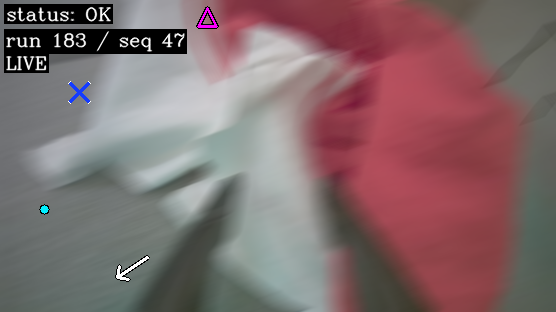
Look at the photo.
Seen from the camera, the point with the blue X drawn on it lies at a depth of 153 mm.
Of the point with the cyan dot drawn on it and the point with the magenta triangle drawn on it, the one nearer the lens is the point with the cyan dot drawn on it.
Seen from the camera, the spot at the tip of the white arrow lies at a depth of 86 mm.
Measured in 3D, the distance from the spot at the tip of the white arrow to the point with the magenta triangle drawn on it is 136 mm.
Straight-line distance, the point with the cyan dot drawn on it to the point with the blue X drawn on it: 103 mm.
